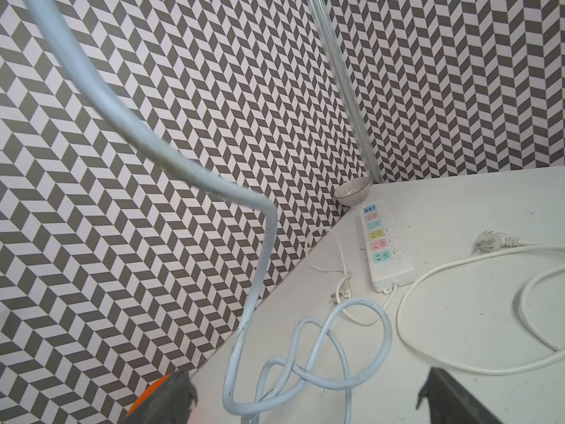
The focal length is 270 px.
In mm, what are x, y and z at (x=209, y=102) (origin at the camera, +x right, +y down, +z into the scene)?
(-158, -222, 594)

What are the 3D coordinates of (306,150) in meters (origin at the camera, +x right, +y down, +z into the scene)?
(0.073, -0.166, 0.779)

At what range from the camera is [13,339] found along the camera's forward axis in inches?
16.40

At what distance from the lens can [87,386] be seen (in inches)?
18.52

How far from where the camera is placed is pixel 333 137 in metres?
0.849

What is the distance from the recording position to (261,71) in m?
0.674

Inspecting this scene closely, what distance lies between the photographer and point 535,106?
1.797ft

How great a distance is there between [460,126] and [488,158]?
0.099 meters

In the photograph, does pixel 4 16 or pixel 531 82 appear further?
pixel 531 82

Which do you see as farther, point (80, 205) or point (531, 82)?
point (531, 82)

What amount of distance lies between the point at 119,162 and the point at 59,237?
0.497 feet

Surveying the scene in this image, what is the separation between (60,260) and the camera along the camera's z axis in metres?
0.449

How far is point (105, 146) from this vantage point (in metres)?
0.482

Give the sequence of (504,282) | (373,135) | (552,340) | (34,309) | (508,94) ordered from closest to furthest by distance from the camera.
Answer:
(552,340) < (504,282) < (34,309) < (508,94) < (373,135)

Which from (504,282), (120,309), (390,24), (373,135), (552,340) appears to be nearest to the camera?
(552,340)

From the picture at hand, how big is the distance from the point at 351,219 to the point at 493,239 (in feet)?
1.135

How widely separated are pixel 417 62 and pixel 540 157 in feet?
1.116

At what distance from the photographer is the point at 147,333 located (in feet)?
1.734

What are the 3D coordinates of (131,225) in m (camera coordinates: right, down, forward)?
(-0.283, 0.024, 0.511)

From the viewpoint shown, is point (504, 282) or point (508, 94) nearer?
point (504, 282)

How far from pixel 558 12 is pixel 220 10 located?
63.7 centimetres

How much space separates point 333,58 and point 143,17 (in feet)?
1.670

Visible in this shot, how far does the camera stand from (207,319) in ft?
1.978
